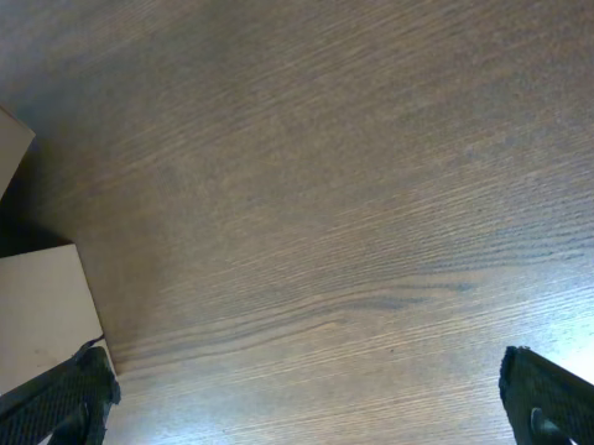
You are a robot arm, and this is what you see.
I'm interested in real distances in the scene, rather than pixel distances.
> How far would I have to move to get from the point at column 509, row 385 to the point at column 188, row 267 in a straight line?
29.5 cm
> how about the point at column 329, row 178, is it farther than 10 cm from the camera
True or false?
True
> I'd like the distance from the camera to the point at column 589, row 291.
26.7 cm
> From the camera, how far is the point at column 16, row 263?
32.0 cm
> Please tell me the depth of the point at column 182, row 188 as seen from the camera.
34.2 cm
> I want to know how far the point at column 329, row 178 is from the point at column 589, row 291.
19.8 cm
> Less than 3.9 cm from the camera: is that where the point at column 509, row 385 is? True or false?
False
